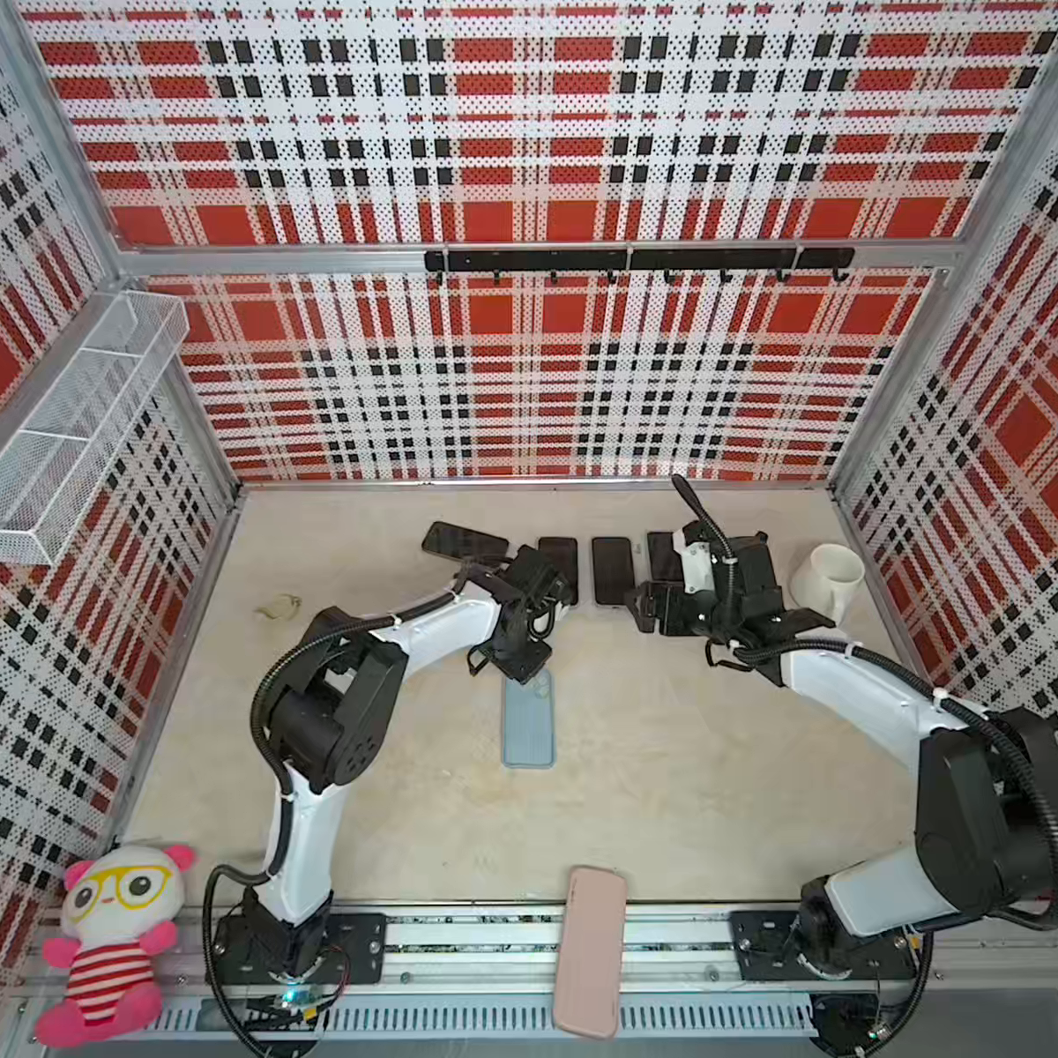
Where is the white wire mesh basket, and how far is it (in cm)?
(53, 468), 72.8 cm
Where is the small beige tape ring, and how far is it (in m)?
(286, 605), 1.045 m
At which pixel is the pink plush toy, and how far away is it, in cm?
(123, 903), 71.7 cm
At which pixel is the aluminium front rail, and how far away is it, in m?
(451, 968), 0.740 m
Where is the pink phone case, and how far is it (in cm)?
(594, 914), 75.9 cm
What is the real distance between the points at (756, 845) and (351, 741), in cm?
58.4
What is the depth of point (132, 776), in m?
0.930
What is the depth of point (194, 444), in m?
1.139
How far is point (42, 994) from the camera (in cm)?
72.6
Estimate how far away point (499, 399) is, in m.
1.148
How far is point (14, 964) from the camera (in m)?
0.735
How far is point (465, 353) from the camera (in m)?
1.068
